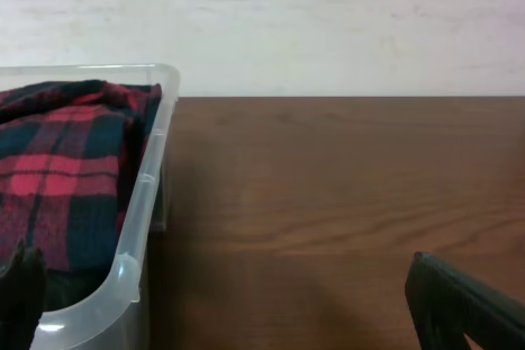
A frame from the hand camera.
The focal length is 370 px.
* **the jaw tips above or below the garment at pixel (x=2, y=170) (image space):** below
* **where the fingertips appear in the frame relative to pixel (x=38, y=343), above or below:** above
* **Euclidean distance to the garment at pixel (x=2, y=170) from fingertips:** 5.0 inches
